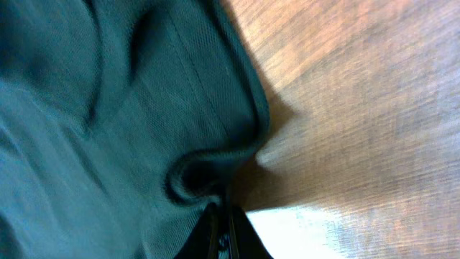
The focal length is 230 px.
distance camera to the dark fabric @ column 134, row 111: 10 cm
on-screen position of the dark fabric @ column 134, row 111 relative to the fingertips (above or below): Above
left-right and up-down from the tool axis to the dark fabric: Left by 4 cm, up by 4 cm
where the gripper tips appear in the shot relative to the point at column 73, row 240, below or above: Above
